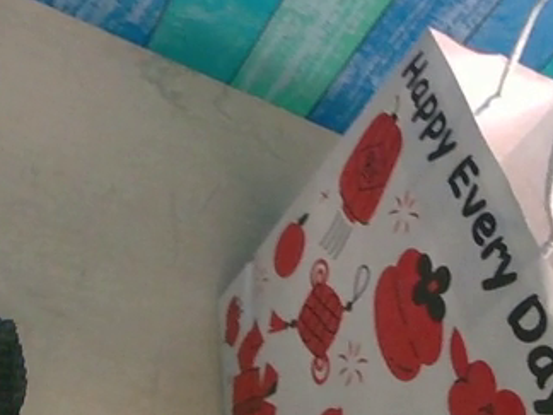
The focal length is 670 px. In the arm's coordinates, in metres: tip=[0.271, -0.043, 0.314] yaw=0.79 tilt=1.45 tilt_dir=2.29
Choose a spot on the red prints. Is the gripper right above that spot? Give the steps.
Red prints: pixel (412, 313)
Where the gripper would land: below the image
Gap right in the image ≈ 0.118 m
Gap up in the image ≈ 0.135 m
Image right, in the arm's axes = (cos(yaw), sin(yaw)) = (cos(0.79), sin(0.79)) = (0.704, 0.710)
Image up, in the arm's axes = (-sin(yaw), cos(yaw)) = (-0.710, 0.704)
Move = gap right · image right + gap up · image up = 0.118 · (0.704, 0.710) + 0.135 · (-0.710, 0.704) = (-0.013, 0.179) m
Goal = tip + move = (0.271, -0.043) + (-0.013, 0.179) = (0.258, 0.136) m
Distance to move = √((-0.013)² + 0.179²) = 0.179 m
Lined up (within 0.02 m)? 0.179 ≥ 0.02, so no
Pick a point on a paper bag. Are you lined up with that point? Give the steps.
Paper bag: pixel (453, 270)
Where the gripper would land: below the image
Gap right in the image ≈ 0.117 m
Gap up in the image ≈ 0.135 m
Image right, in the arm's axes = (cos(yaw), sin(yaw)) = (cos(0.79), sin(0.79)) = (0.704, 0.710)
Image up, in the arm's axes = (-sin(yaw), cos(yaw)) = (-0.710, 0.704)
Move = gap right · image right + gap up · image up = 0.117 · (0.704, 0.710) + 0.135 · (-0.710, 0.704) = (-0.013, 0.178) m
Goal = tip + move = (0.271, -0.043) + (-0.013, 0.178) = (0.258, 0.135) m
Distance to move = √((-0.013)² + 0.178²) = 0.178 m
Lined up (within 0.02 m)? 0.178 ≥ 0.02, so no
